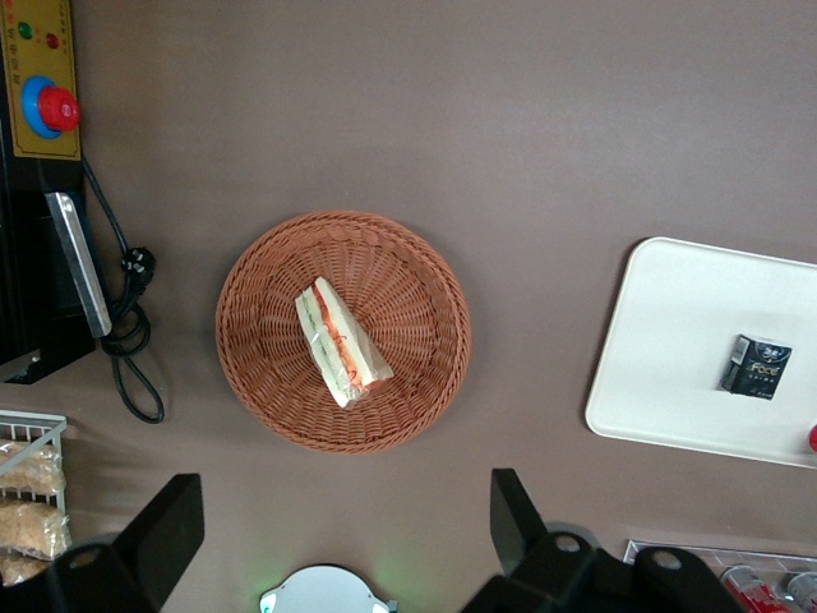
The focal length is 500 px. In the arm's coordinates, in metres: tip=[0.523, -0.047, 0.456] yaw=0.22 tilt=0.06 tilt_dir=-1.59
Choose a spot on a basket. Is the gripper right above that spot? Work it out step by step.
Basket: pixel (401, 290)
Where the gripper would land: (404, 276)
Offset right in the picture ≈ -0.004 m
Offset up in the picture ≈ -0.018 m
Picture right, in the arm's axes = (cos(yaw), sin(yaw)) = (cos(0.22), sin(0.22)) = (0.976, 0.218)
Picture up, in the arm's axes = (-sin(yaw), cos(yaw)) = (-0.218, 0.976)
Move = offset right * picture right + offset up * picture up = -0.004 * (0.976, 0.218) + (-0.018) * (-0.218, 0.976) = (0.000, -0.018) m
New position = tip + move = (0.523, -0.047) + (0.000, -0.018) = (0.523, -0.065) m
Distance to move = sqrt(0.000^2 + (-0.018)^2) = 0.018 m
Lined up (within 0.02 m)? 0.018 < 0.02, so yes
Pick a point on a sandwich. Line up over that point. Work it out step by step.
Sandwich: pixel (352, 367)
Where the gripper would land: (404, 276)
Offset right in the picture ≈ -0.052 m
Offset up in the picture ≈ -0.081 m
Picture right, in the arm's axes = (cos(yaw), sin(yaw)) = (cos(0.22), sin(0.22)) = (0.976, 0.218)
Picture up, in the arm's axes = (-sin(yaw), cos(yaw)) = (-0.218, 0.976)
Move = offset right * picture right + offset up * picture up = -0.052 * (0.976, 0.218) + (-0.081) * (-0.218, 0.976) = (-0.033, -0.090) m
New position = tip + move = (0.523, -0.047) + (-0.033, -0.090) = (0.490, -0.137) m
Distance to move = sqrt((-0.033)^2 + (-0.090)^2) = 0.096 m
Already lined up (within 0.02 m)? 0.096 >= 0.02, so no
